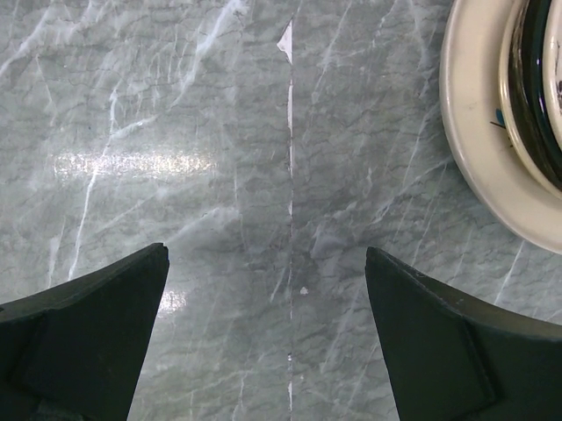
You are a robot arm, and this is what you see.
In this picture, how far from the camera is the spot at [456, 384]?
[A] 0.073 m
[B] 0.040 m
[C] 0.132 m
A
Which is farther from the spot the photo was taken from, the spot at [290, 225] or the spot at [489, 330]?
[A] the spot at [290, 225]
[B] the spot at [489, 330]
A
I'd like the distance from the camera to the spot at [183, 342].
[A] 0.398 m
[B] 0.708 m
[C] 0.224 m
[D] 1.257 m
C
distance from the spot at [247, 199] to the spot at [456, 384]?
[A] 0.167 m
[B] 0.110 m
A
